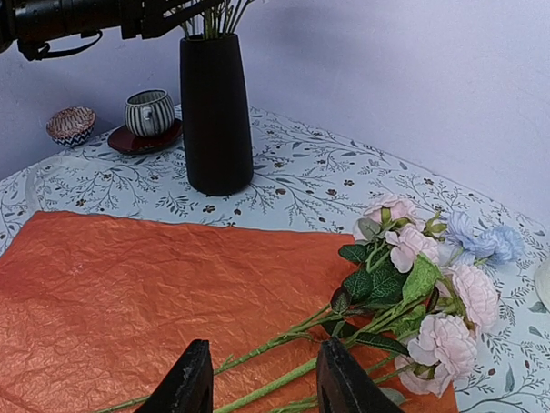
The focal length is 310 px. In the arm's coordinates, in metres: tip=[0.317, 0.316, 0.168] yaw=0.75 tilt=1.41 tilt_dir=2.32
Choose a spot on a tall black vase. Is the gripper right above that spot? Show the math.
Tall black vase: pixel (215, 114)
Spot straight below the gripper: below the picture
Gap right in the picture ≈ -0.052 m
Gap up in the picture ≈ 0.311 m
Picture right, in the arm's axes = (cos(yaw), sin(yaw)) = (cos(0.75), sin(0.75)) = (0.732, 0.682)
Picture up, in the arm's axes = (-sin(yaw), cos(yaw)) = (-0.682, 0.732)
Move = gap right × picture right + gap up × picture up = -0.052 × (0.732, 0.682) + 0.311 × (-0.682, 0.732) = (-0.250, 0.192) m
Target = tip + move = (0.317, 0.316) + (-0.250, 0.192) = (0.067, 0.508) m
Length of the move = √((-0.250)² + 0.192²) = 0.315 m
Lined up (within 0.02 m)? 0.315 ≥ 0.02, so no
